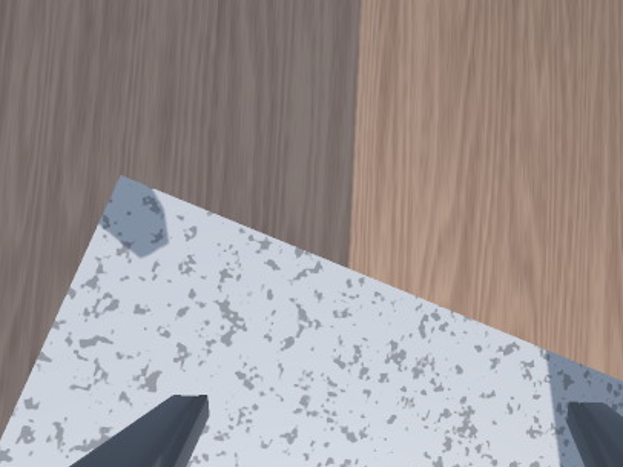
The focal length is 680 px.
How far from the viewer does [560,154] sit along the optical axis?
1.280 metres

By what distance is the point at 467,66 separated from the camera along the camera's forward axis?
1.247 m

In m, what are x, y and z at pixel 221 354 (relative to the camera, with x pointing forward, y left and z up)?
(0.168, 0.021, -0.029)

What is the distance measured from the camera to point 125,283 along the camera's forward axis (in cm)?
16.4

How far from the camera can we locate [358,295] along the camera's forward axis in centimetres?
17.7

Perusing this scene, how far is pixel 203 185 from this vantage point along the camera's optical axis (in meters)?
1.114

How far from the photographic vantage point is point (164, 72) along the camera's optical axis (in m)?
1.115

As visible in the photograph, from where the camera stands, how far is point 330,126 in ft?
3.849

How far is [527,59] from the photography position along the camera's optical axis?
1280 millimetres

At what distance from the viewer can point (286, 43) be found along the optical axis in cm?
116.7
